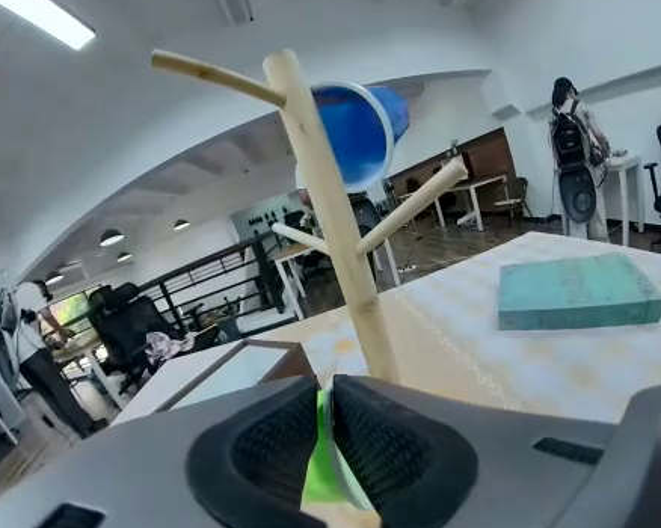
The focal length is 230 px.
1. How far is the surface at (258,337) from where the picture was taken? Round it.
about 58 centimetres
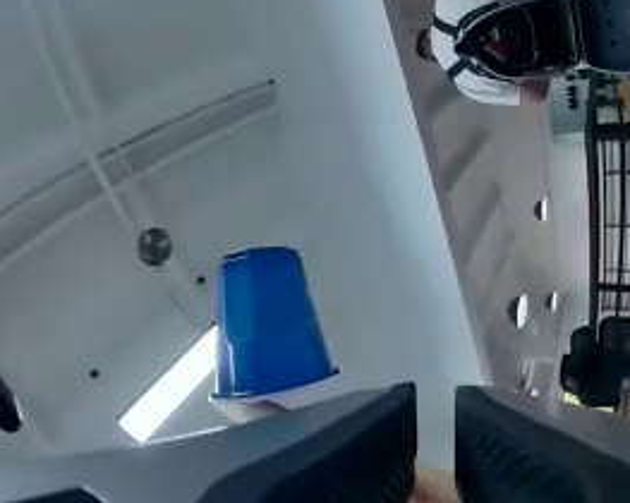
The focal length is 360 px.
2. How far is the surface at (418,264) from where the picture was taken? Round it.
about 322 centimetres
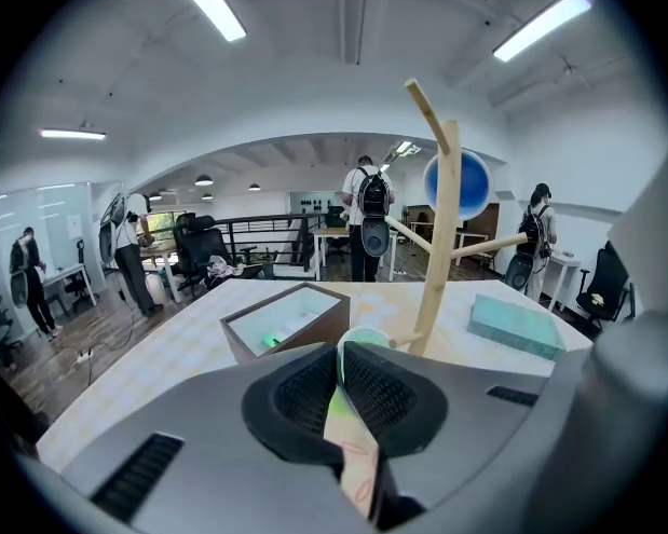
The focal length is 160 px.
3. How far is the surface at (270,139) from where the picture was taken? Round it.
about 193 centimetres
